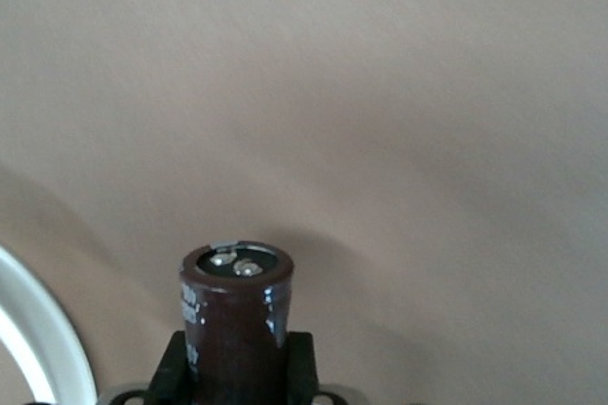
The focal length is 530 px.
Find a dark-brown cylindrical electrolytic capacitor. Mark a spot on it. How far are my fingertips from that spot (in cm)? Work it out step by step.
Where the fingertips would meet: pixel (240, 381), depth ≈ 16.4 cm
Dark-brown cylindrical electrolytic capacitor: pixel (236, 374), depth ≈ 13.1 cm
Forward = object depth − fingertip depth = 13.1 − 16.4 = -3.3 cm
Right of the fingertips ≈ 0.1 cm
Down from the fingertips ≈ -1.5 cm
Straight-line distance = √(forward² + right² + down²) = √((-3.3)² + 0.1² + (-1.5)²) = 3.6 cm
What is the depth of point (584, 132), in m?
0.15
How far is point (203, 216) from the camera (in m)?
0.18
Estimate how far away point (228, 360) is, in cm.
13.0
